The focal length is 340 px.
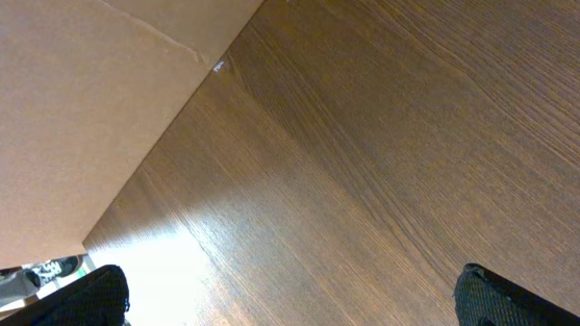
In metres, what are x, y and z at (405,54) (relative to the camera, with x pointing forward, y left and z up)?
(0.375, -0.130, 0.121)

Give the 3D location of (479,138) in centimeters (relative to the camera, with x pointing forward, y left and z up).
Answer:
(34.0, -19.4, 2.6)

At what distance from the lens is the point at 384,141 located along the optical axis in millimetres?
379

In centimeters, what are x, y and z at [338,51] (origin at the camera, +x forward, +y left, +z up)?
(40.6, -5.9, 13.5)

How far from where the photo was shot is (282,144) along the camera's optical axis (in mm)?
430

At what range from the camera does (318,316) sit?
0.400m

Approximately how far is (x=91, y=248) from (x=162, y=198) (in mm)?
179

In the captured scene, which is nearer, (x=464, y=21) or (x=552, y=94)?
(x=552, y=94)

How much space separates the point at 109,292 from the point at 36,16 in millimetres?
305

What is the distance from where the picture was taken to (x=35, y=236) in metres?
0.484

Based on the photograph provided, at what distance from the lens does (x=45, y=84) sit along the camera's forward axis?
33.3cm

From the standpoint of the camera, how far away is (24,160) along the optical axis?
38.1cm

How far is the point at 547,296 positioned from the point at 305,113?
31.0cm

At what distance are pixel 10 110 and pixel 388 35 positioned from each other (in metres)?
0.399

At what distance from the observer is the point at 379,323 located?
1.216ft

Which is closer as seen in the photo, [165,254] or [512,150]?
[512,150]

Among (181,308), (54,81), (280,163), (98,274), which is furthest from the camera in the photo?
(181,308)

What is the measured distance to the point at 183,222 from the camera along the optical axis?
0.488 metres

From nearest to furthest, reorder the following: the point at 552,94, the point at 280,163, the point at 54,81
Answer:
the point at 552,94 < the point at 54,81 < the point at 280,163

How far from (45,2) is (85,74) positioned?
0.275ft

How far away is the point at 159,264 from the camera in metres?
0.503

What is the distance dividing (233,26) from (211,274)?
336 mm

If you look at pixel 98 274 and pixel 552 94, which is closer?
pixel 98 274
